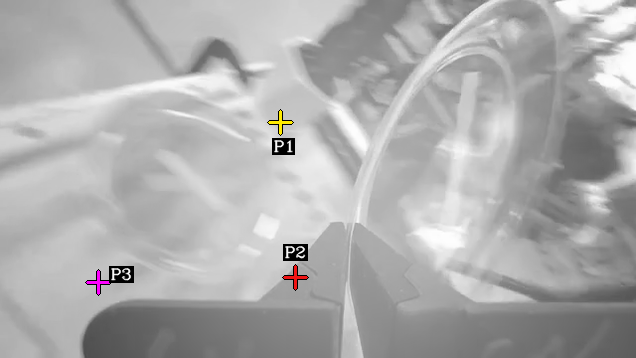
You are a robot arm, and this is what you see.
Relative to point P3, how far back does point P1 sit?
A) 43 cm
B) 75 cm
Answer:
A
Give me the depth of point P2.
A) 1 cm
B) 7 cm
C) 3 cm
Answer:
B
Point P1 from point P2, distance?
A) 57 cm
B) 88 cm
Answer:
A
